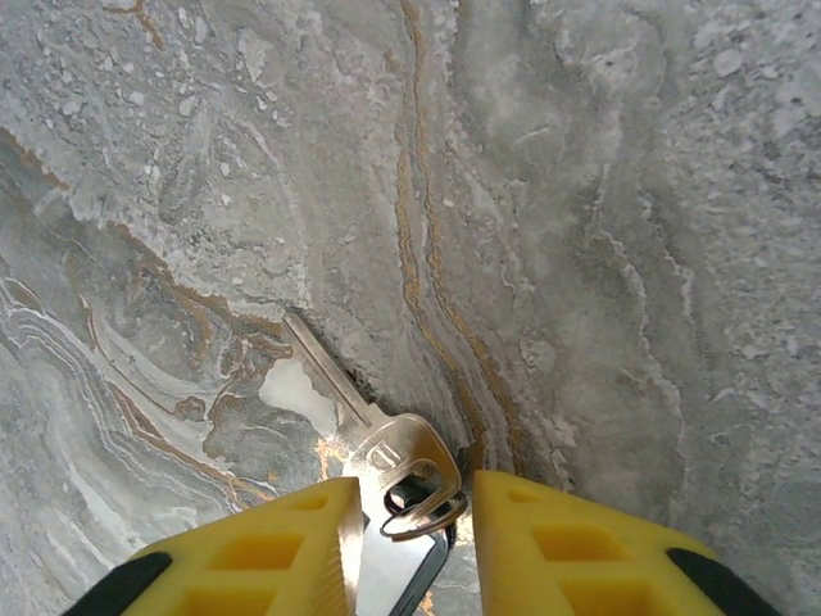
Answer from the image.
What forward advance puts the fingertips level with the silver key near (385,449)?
Approx. 1.6 cm.
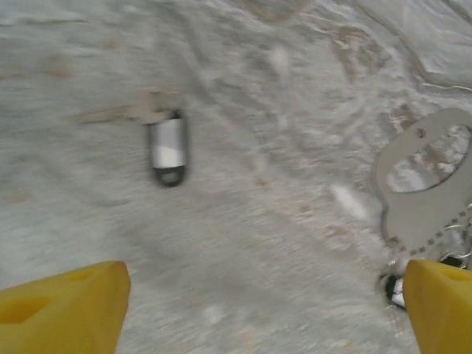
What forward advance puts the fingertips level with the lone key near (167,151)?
Approx. 10.4 cm.
